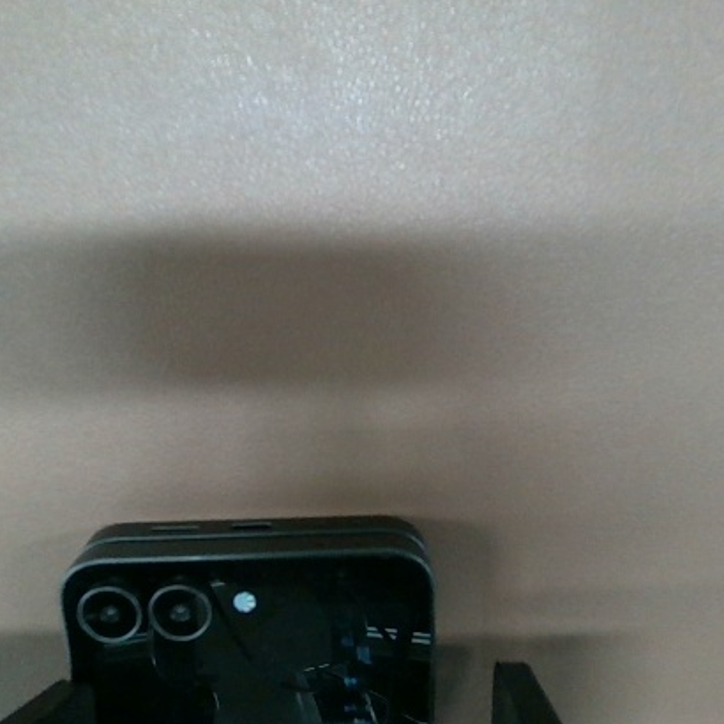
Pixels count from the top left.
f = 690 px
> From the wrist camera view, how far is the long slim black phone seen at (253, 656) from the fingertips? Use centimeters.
3.6 cm
